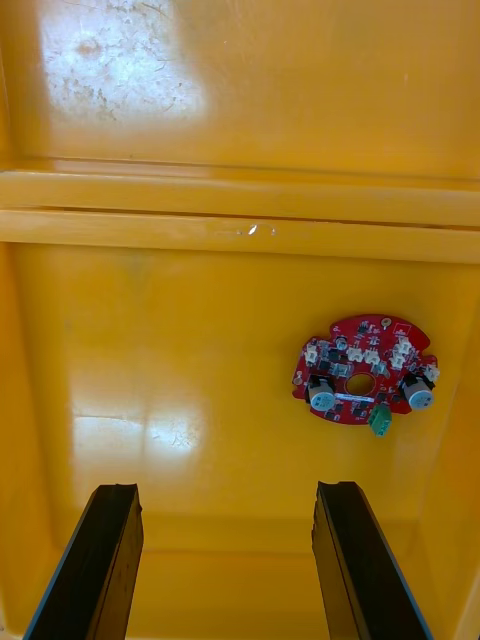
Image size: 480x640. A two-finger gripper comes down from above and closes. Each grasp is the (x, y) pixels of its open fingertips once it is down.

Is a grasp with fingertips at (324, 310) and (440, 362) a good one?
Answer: Yes

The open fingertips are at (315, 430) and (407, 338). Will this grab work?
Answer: No

